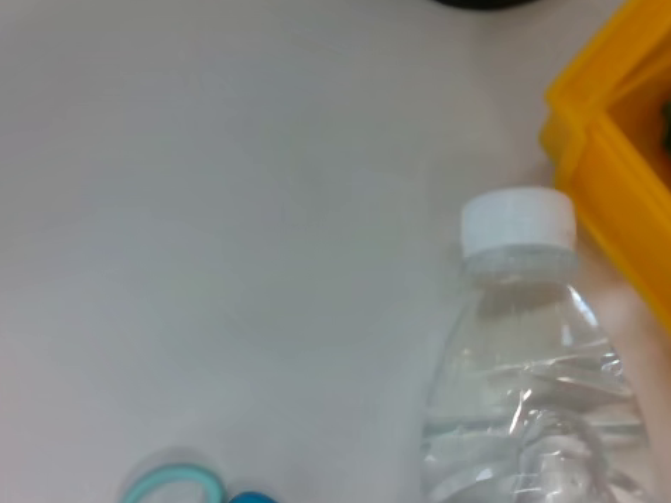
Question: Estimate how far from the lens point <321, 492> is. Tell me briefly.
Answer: I'd estimate 25.0 cm.

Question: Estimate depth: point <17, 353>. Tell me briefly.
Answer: I'd estimate 26.1 cm.

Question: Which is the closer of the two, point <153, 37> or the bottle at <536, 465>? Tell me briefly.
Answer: The bottle at <536, 465> is closest.

